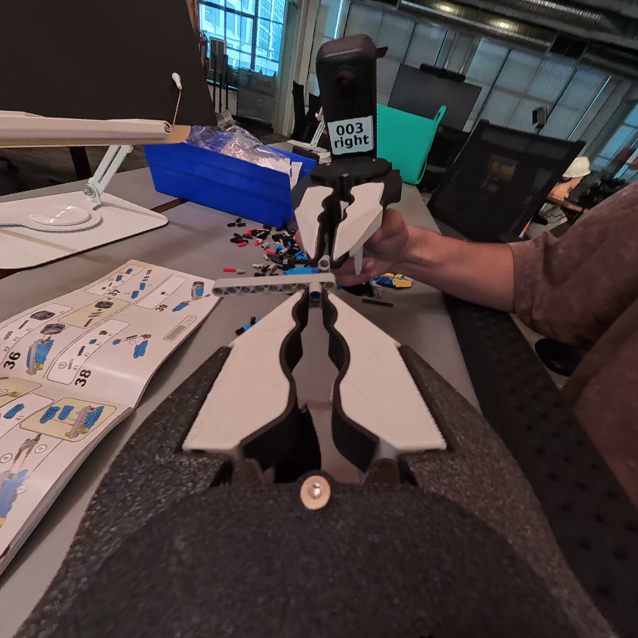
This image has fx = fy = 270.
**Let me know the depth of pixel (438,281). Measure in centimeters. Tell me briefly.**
The camera is separated from pixel (438,281) by 38 cm.

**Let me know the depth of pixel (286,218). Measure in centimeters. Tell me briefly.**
The camera is separated from pixel (286,218) by 50 cm.

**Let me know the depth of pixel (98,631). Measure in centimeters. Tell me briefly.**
The camera is separated from pixel (98,631) by 4 cm.

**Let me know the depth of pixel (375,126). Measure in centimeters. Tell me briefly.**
The camera is separated from pixel (375,126) by 24 cm.

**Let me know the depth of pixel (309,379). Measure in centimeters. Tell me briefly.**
The camera is separated from pixel (309,379) by 26 cm.

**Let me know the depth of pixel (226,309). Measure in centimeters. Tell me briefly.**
The camera is separated from pixel (226,309) by 31 cm.

